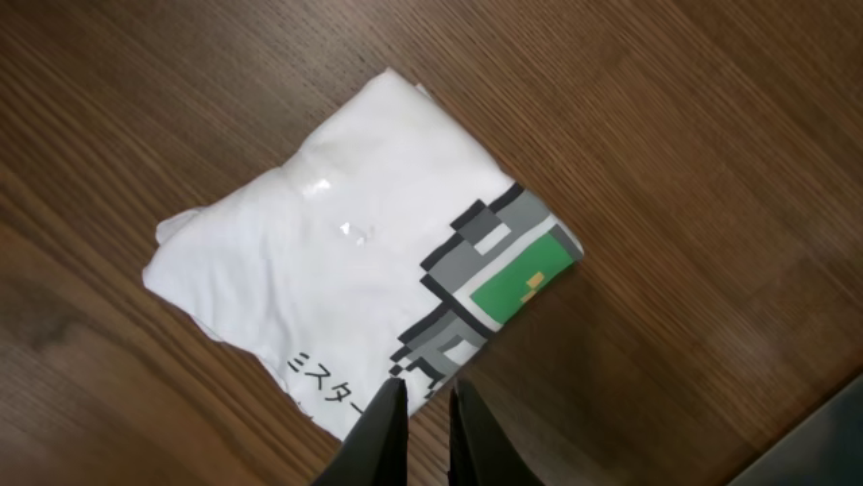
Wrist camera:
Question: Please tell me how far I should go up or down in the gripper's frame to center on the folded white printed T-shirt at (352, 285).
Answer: 4.5 centimeters down

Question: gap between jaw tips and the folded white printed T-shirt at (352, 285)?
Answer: 13.5 centimeters

